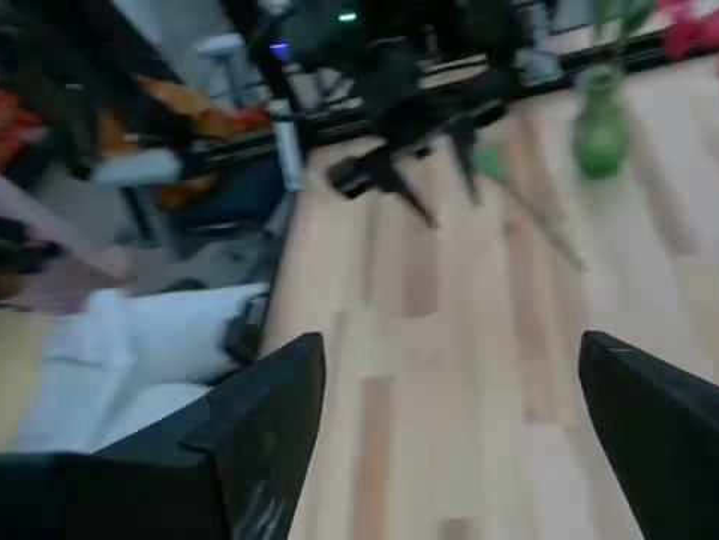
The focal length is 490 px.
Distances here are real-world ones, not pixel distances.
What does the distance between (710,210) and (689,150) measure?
111 mm

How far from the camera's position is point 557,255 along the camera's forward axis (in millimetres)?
565

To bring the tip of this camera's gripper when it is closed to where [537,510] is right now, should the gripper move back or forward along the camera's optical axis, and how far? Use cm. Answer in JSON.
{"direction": "forward", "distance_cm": 29.8}

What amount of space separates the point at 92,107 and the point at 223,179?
402 millimetres

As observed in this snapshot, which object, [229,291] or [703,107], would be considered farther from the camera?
[229,291]

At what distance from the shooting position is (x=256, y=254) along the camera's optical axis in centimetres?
186.5

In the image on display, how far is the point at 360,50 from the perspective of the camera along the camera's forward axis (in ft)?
1.37

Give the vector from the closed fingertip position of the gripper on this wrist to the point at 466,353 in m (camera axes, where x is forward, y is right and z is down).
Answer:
(0.423, 0.098, 0.073)

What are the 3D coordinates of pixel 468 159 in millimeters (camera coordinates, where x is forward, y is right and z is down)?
(431, 99, -99)

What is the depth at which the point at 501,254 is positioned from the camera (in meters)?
0.60

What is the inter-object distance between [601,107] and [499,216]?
0.593ft

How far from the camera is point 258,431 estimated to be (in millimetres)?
71

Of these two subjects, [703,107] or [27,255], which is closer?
[703,107]

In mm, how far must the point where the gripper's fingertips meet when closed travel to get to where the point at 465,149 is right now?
352

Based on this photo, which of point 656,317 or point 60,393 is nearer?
point 656,317

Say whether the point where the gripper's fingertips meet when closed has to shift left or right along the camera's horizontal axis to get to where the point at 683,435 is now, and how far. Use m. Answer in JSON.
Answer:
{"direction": "right", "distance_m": 0.026}

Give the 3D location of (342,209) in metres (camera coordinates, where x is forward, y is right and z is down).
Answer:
(0.773, -0.025, -0.096)

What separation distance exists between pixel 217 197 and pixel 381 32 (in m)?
1.16

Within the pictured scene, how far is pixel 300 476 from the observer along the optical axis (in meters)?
0.09

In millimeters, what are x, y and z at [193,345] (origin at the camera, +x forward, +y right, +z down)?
(924, -302, 140)

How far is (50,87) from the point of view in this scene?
138.0cm

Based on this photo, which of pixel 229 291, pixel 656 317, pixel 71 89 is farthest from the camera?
pixel 71 89

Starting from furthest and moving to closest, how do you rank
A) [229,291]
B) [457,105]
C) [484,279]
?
[229,291] → [484,279] → [457,105]

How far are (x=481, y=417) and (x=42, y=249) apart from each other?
66.6 cm

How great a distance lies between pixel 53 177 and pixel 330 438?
12.482 feet

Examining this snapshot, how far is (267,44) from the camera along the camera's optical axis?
2.539 feet

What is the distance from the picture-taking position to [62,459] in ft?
0.12
